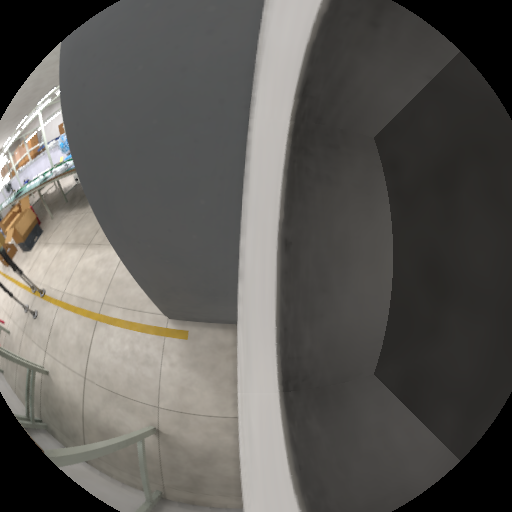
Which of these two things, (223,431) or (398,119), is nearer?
(398,119)

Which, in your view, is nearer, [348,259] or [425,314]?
[425,314]

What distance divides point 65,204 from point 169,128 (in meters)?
3.759

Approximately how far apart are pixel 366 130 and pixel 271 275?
17.2 cm

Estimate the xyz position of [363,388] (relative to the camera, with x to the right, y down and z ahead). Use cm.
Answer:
(9.1, 11.2, 9.7)

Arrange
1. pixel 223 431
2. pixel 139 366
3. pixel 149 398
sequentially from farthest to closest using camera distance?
pixel 139 366 → pixel 149 398 → pixel 223 431

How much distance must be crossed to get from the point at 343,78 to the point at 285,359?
48.4cm

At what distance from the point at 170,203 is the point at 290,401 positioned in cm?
50.2

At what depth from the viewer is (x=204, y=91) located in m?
0.190

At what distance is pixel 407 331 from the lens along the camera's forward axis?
0.241 feet

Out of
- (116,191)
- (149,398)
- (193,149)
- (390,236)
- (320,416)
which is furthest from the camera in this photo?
(149,398)

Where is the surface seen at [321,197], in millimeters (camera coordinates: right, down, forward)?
(87, -78, 212)

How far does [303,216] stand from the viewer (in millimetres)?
280

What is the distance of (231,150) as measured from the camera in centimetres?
28.4

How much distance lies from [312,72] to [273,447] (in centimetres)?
39.8

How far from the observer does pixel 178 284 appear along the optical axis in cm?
63.7

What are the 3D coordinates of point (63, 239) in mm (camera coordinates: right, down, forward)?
(-2461, -211, 1237)

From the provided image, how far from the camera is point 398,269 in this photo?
9.0cm

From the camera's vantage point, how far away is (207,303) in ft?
2.525

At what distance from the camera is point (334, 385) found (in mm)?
140

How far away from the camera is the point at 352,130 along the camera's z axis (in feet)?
0.410

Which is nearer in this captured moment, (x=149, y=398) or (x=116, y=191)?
(x=116, y=191)

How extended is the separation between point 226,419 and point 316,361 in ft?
2.890
